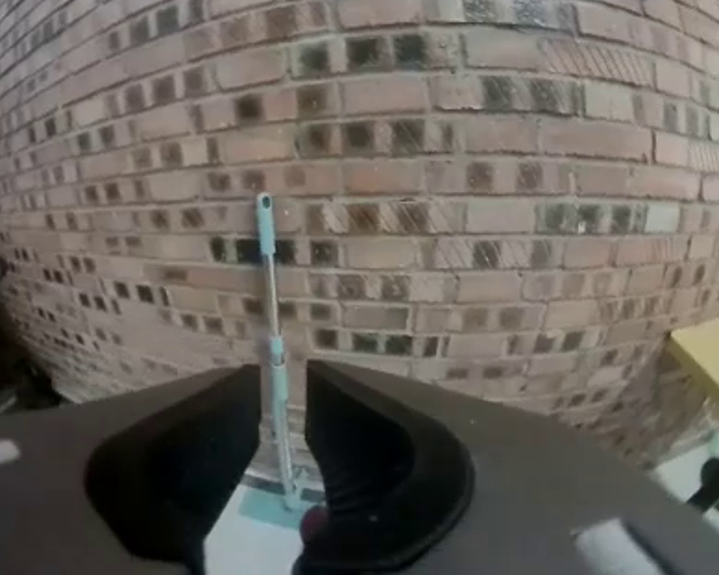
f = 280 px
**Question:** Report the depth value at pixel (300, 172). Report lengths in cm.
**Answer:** 39.3

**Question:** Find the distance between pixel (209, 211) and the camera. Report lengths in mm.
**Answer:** 424

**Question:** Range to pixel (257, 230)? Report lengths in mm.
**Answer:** 440

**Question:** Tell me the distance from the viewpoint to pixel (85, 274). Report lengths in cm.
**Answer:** 50.9

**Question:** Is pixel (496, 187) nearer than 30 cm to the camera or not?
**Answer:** no

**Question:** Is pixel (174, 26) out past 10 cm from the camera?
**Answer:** yes

